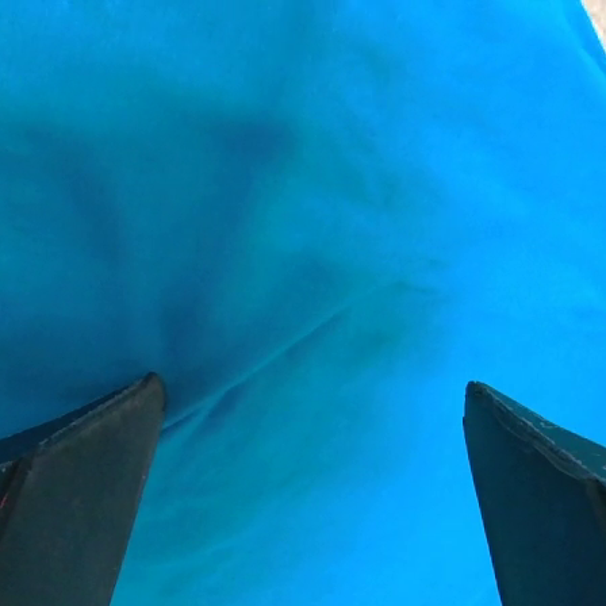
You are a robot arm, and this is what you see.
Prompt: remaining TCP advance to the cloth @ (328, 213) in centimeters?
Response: Approximately 5 cm.

